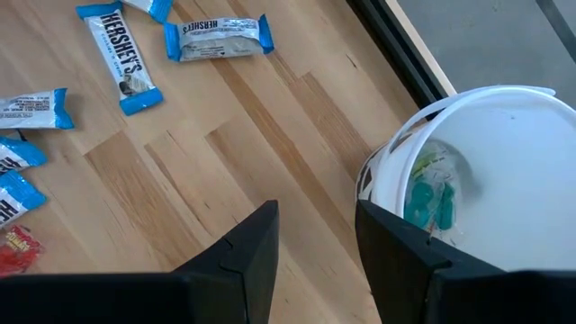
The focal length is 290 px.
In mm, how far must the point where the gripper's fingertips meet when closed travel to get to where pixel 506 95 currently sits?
148

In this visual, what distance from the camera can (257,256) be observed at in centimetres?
6.8

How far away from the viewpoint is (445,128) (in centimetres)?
24.7

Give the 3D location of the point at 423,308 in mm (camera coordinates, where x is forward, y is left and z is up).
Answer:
(61, -27, -31)

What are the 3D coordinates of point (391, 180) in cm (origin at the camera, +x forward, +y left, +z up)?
(17.5, -5.8, -1.1)

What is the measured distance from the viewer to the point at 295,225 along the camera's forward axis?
0.879ft

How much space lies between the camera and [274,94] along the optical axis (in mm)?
268

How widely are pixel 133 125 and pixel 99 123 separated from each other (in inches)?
1.08

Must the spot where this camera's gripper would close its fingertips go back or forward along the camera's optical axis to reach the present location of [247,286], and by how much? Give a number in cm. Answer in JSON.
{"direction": "back", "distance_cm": 4.8}

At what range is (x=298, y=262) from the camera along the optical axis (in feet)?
0.877

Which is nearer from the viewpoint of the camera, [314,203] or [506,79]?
[314,203]

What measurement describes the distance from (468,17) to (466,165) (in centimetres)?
132.8

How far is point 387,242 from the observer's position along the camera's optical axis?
0.252 ft

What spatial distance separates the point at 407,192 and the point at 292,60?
0.520 ft

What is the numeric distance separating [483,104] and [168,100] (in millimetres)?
241

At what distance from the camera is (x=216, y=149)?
0.849 ft

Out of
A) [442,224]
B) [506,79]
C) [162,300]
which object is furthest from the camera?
[506,79]

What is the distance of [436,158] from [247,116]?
0.579 feet

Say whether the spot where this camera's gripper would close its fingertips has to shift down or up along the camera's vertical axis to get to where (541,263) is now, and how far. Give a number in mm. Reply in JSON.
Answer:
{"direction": "down", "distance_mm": 52}

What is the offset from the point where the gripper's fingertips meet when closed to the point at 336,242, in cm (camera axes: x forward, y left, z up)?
(16.4, -2.8, -5.7)

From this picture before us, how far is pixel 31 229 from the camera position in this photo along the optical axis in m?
0.234

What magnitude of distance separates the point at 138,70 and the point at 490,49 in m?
1.503

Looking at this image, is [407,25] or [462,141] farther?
[407,25]

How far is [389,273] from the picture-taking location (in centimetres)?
7.6

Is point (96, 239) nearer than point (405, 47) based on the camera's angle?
Yes

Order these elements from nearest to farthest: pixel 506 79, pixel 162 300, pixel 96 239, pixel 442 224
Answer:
pixel 162 300 → pixel 96 239 → pixel 442 224 → pixel 506 79

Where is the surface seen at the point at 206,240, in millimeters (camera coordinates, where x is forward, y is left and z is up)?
(256, 77, -69)
